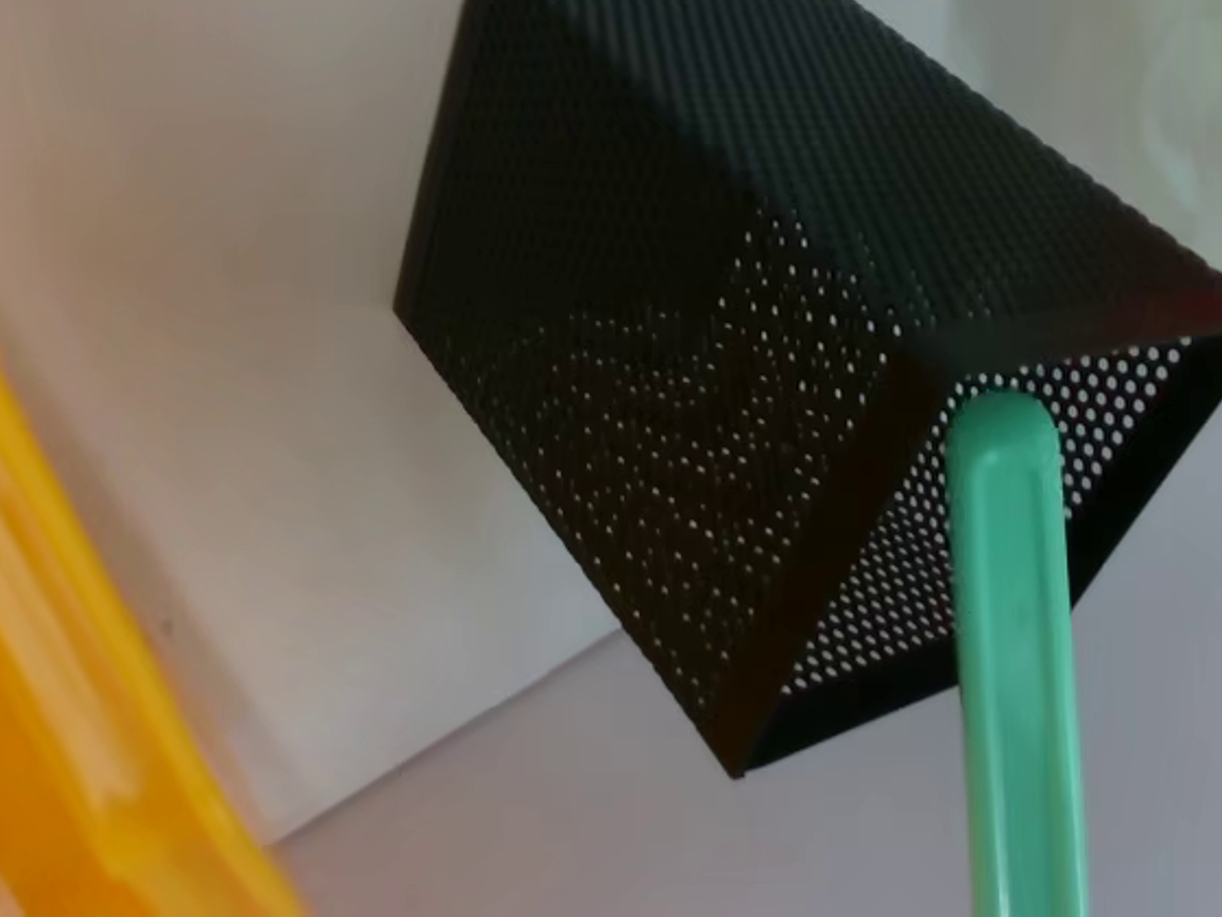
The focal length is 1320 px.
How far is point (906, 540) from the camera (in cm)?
21.4
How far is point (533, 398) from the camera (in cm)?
20.6
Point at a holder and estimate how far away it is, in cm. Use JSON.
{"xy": [710, 372], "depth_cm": 17.3}
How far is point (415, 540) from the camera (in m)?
0.287
